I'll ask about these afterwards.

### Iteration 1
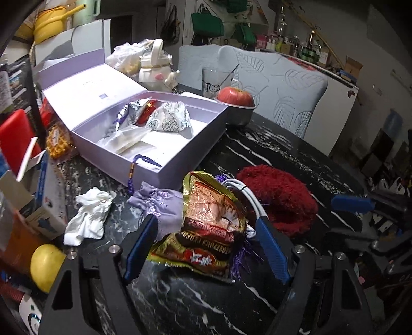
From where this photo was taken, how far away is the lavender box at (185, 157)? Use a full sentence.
The range from the camera to the lavender box at (185, 157) is 19 cm.
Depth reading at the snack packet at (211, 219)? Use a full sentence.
Looking through the camera, the snack packet at (211, 219) is about 12 cm away.
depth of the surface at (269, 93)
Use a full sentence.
The surface at (269, 93) appears at a camera distance of 49 cm.

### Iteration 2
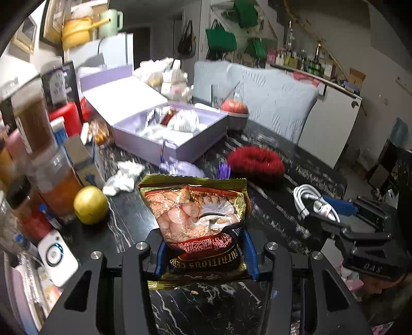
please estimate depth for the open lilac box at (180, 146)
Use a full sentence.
The distance between the lens and the open lilac box at (180, 146) is 27 cm.
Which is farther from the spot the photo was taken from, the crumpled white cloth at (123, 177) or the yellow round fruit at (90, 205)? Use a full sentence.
Between the crumpled white cloth at (123, 177) and the yellow round fruit at (90, 205), the greater distance from the camera belongs to the crumpled white cloth.
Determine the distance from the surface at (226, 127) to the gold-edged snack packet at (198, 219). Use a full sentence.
The distance of the surface at (226, 127) from the gold-edged snack packet at (198, 219) is about 38 cm.
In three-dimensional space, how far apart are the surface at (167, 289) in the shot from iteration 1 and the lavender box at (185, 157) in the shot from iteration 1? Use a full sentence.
The vector from the surface at (167, 289) in the shot from iteration 1 to the lavender box at (185, 157) in the shot from iteration 1 has a length of 15 cm.
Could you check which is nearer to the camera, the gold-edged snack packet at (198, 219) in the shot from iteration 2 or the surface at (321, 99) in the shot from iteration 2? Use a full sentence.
Measured from the camera, the closer of the gold-edged snack packet at (198, 219) in the shot from iteration 2 and the surface at (321, 99) in the shot from iteration 2 is the gold-edged snack packet at (198, 219) in the shot from iteration 2.
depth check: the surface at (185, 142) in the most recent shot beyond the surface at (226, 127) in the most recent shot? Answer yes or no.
No.
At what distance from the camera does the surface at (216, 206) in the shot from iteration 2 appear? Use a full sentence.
The camera is separated from the surface at (216, 206) in the shot from iteration 2 by 9 cm.
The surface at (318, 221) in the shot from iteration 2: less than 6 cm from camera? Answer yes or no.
No.
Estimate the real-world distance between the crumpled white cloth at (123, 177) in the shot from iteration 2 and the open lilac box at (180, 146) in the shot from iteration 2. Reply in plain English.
Straight-line distance, the crumpled white cloth at (123, 177) in the shot from iteration 2 to the open lilac box at (180, 146) in the shot from iteration 2: 12 cm.
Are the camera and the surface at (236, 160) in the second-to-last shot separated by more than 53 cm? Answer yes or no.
No.
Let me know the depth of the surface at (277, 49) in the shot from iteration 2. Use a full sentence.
The camera is separated from the surface at (277, 49) in the shot from iteration 2 by 141 cm.
